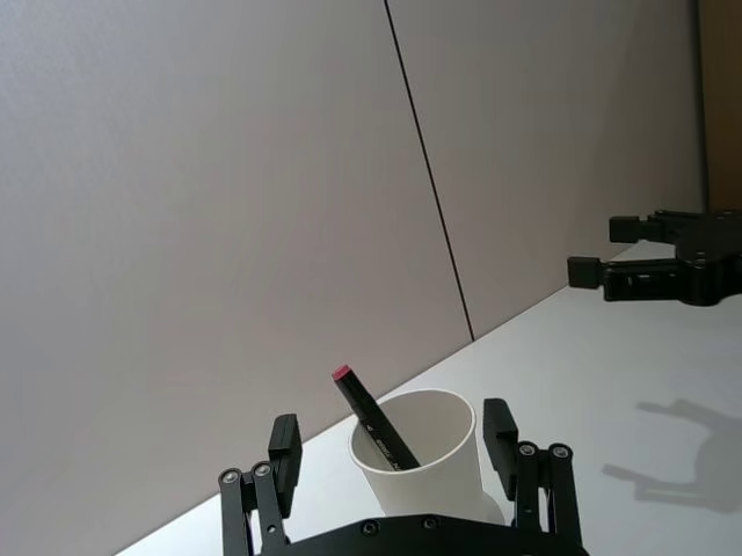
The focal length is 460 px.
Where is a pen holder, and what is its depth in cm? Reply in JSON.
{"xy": [434, 419], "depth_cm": 34.1}
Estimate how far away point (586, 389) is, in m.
0.464
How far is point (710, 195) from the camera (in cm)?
78.2
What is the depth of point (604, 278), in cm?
25.8
